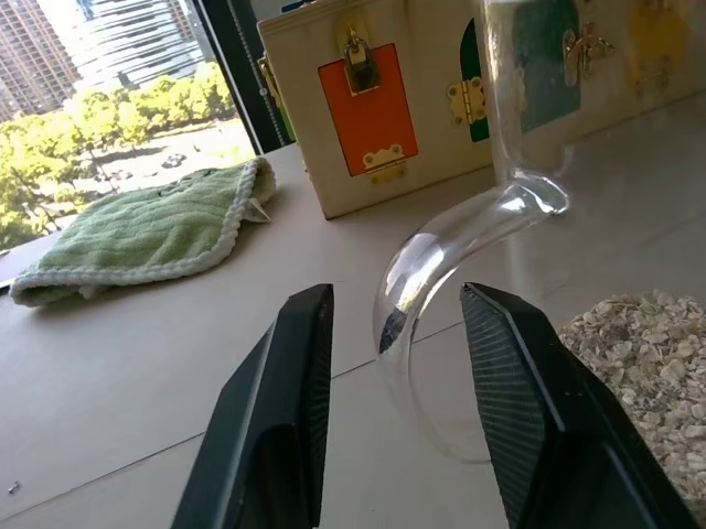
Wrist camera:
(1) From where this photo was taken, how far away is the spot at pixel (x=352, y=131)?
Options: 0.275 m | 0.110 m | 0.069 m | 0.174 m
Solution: 0.275 m
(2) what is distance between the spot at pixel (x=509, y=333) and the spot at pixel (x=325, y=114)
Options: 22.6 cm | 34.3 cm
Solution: 22.6 cm
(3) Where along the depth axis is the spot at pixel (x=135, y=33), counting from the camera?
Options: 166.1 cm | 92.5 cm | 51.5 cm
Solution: 92.5 cm
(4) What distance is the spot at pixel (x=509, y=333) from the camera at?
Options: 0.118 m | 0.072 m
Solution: 0.072 m
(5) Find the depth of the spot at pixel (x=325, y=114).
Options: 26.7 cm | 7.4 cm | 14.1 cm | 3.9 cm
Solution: 26.7 cm
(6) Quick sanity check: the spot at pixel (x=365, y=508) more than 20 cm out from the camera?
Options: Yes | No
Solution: No
